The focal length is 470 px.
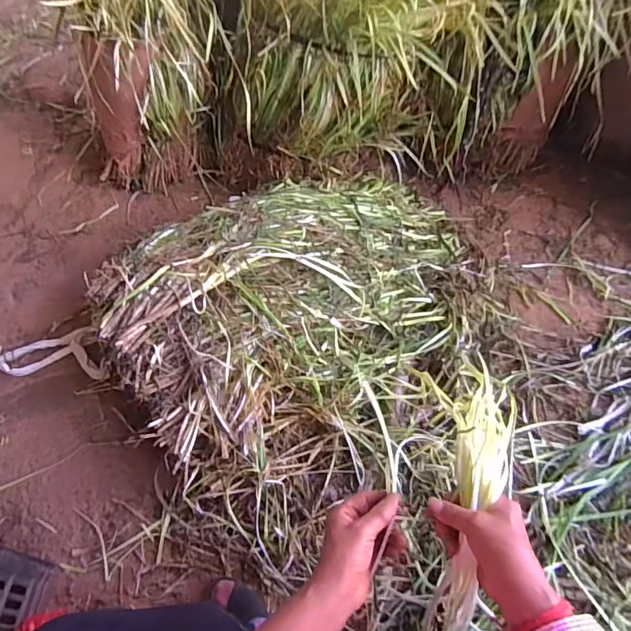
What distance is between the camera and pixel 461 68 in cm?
97.8

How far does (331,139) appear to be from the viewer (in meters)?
1.06

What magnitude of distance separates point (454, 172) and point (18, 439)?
44.92 inches

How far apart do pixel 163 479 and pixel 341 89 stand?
85.2 centimetres

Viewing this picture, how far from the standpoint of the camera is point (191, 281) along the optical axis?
0.86m

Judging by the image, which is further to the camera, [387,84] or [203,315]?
[387,84]

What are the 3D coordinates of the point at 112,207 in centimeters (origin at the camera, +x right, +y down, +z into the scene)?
(-54.9, -29.1, 124.6)

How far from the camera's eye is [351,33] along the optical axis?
2.934 ft

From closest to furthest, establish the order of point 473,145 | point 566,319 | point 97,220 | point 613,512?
point 613,512, point 566,319, point 473,145, point 97,220

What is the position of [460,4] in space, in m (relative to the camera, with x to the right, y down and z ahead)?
(0.258, -0.555, 0.871)

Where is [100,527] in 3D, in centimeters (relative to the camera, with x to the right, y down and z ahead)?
(-39.0, 38.6, 81.8)

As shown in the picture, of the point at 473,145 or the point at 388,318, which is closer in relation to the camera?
the point at 388,318

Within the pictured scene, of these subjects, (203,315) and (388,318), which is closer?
(203,315)

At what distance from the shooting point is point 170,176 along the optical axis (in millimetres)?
1253

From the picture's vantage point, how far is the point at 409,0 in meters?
0.83

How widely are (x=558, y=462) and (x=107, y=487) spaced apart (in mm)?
826

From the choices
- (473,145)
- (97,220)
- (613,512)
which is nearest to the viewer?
(613,512)

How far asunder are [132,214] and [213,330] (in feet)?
1.86

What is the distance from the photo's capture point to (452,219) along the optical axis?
1.16 m

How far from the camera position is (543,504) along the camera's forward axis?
785 millimetres

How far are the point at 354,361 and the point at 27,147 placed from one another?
1216mm

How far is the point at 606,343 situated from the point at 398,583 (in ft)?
2.04

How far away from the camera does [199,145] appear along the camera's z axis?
1.24 m
